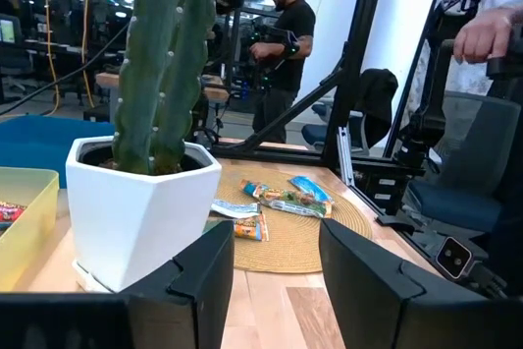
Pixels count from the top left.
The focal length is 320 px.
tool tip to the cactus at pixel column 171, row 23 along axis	0.174 m
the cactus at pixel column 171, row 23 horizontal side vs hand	left
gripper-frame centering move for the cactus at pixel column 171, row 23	left by 0.072 m; up by 0.085 m
